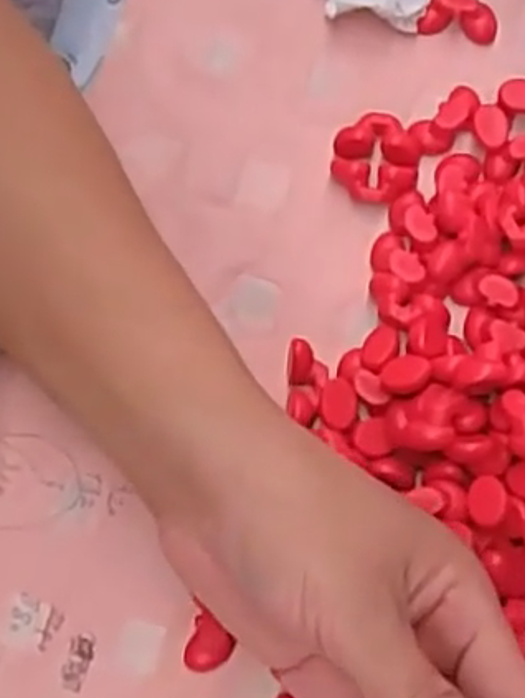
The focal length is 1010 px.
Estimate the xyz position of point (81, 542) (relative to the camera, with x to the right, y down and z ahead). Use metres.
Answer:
(-0.060, 0.065, 0.357)

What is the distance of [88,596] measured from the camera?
1.156 ft

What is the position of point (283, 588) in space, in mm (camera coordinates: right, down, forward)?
(6, 61, 263)

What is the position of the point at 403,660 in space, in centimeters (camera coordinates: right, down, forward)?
(3.6, 7.7, 25.2)

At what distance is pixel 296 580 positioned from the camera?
261 millimetres

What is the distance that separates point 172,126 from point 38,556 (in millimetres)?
161

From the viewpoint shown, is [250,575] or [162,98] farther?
[162,98]

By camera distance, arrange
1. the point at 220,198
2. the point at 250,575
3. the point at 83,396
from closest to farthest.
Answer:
the point at 250,575 → the point at 83,396 → the point at 220,198

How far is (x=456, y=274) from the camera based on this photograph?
355mm

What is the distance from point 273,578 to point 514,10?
0.793ft

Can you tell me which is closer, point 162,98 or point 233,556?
point 233,556

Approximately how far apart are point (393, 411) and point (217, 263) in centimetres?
8.6

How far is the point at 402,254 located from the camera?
352mm

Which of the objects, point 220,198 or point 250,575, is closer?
point 250,575

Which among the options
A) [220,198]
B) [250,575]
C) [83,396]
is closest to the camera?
[250,575]

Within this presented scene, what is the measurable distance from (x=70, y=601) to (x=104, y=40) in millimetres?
208

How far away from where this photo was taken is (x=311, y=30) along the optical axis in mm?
382

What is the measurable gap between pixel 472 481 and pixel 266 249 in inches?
4.43

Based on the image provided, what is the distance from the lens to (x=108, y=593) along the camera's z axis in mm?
352

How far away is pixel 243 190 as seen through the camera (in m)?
0.374

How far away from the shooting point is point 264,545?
0.266 meters

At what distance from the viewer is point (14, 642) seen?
0.352 meters
